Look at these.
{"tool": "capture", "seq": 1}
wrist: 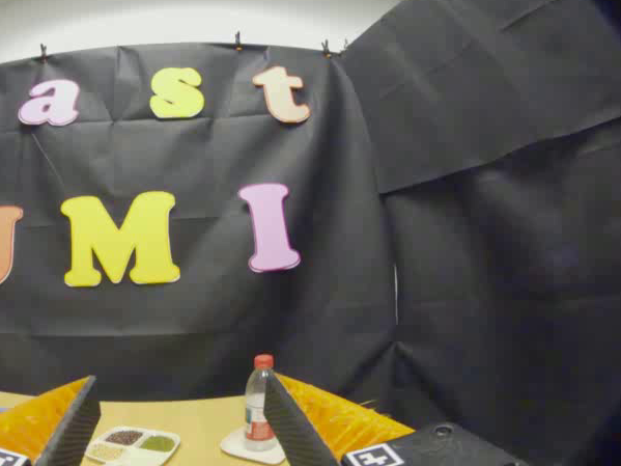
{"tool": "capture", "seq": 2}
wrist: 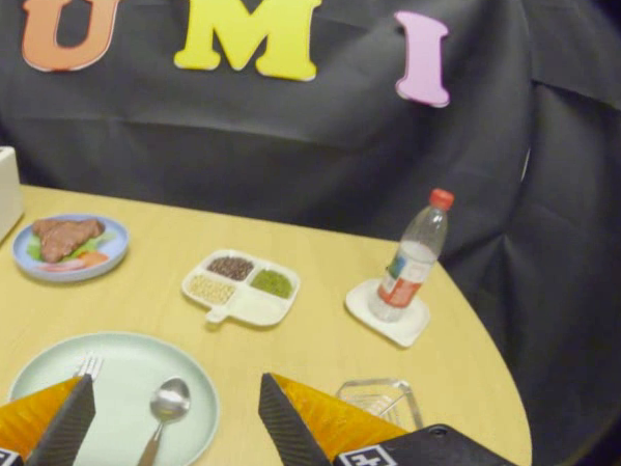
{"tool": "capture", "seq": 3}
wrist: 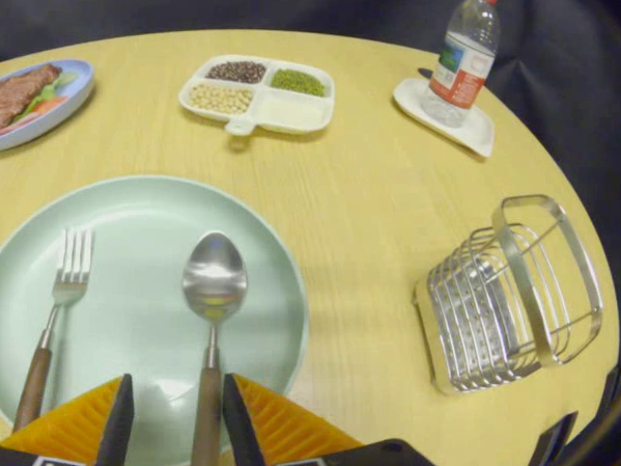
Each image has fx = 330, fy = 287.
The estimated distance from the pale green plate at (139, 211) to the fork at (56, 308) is 100 mm.
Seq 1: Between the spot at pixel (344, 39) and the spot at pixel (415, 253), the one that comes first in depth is the spot at pixel (415, 253).
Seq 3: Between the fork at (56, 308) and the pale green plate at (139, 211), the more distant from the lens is the pale green plate.
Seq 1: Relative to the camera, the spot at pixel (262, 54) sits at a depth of 1202 mm.
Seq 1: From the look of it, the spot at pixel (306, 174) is 1107 mm from the camera.
